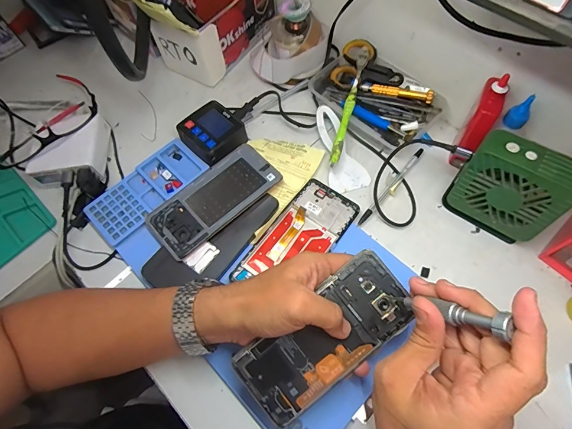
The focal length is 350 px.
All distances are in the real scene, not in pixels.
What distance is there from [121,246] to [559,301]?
1.622ft

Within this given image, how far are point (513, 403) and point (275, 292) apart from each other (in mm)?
166

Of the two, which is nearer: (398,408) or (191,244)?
(398,408)

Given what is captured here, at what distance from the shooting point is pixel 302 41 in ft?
1.58

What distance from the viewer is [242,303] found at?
285 millimetres

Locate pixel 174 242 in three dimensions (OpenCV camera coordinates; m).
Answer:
(-0.128, 0.032, 0.400)

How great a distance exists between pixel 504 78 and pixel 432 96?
0.329 ft

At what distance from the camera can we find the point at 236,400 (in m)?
0.35

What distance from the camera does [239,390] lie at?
0.35 m

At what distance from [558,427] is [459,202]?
0.23m

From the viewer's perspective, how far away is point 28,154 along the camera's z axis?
1.485 ft

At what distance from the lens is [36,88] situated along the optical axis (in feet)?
1.85

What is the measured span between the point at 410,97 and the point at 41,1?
2.095 feet

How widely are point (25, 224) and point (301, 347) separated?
0.40 metres

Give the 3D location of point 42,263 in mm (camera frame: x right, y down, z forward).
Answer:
(-296, 59, 426)

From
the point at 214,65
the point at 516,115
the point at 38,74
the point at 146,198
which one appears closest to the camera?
the point at 516,115

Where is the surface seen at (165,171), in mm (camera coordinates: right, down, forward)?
(-157, -56, 455)

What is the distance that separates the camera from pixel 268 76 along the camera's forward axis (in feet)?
1.67

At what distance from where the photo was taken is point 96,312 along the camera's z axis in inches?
12.83

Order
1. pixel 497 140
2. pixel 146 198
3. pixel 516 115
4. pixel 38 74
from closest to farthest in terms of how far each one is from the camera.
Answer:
pixel 497 140
pixel 516 115
pixel 146 198
pixel 38 74

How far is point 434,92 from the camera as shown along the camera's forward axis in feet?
1.50

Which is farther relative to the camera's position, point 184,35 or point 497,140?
point 184,35

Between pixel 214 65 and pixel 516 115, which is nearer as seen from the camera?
pixel 516 115
